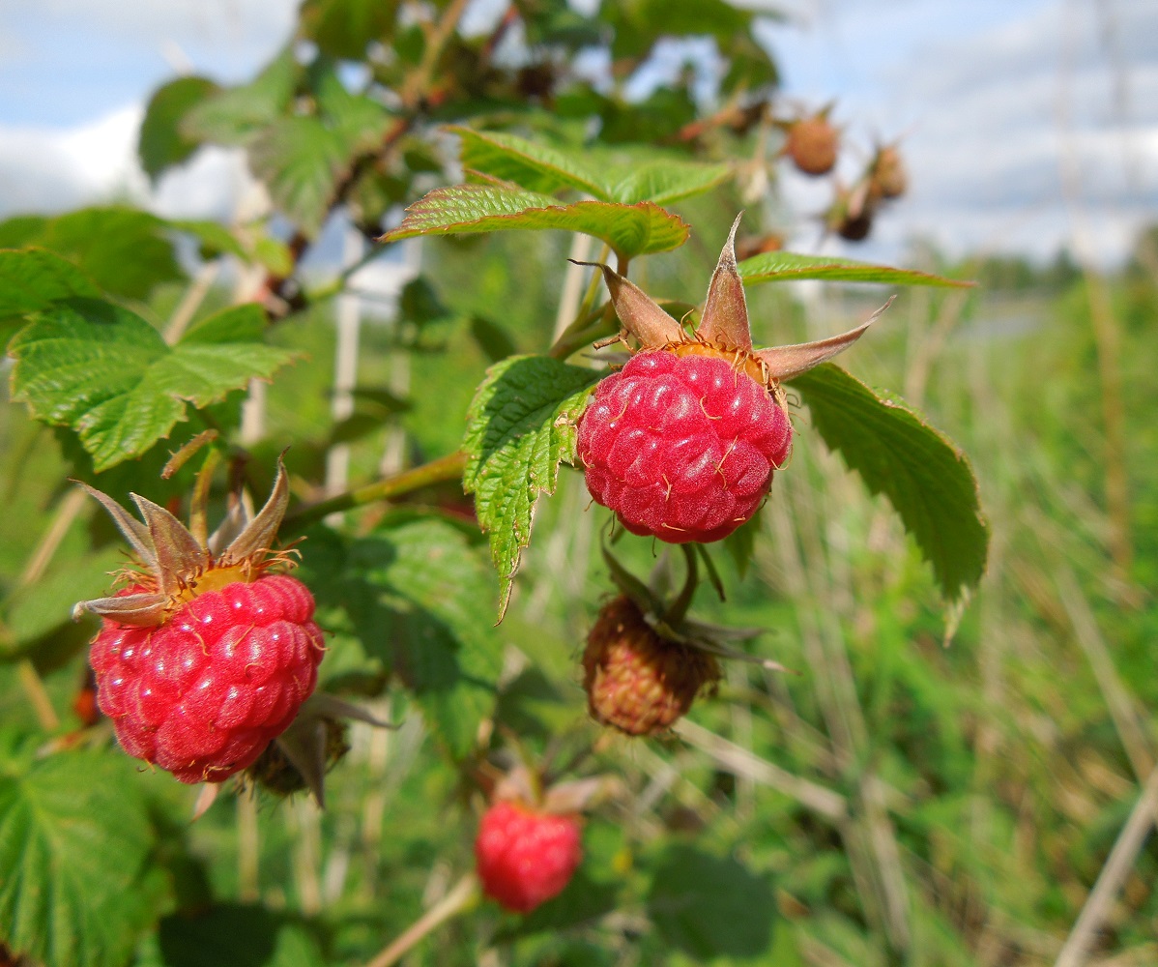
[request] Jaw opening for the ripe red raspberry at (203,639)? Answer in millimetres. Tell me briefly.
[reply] The width of the ripe red raspberry at (203,639) is 18 millimeters.
